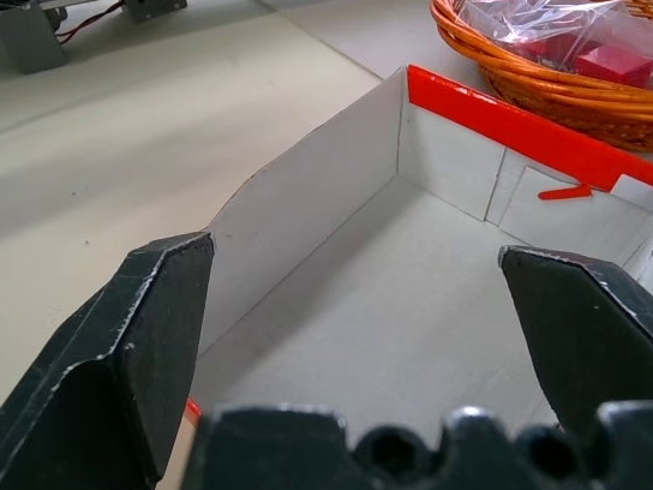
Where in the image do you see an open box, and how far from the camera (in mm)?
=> (426,290), 244 millimeters
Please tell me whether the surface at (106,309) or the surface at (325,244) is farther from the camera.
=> the surface at (325,244)
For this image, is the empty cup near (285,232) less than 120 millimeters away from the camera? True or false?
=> no empty cup in view
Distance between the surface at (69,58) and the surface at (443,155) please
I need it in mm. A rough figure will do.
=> around 343 millimeters
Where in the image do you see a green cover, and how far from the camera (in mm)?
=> not in the image
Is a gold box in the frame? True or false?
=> false
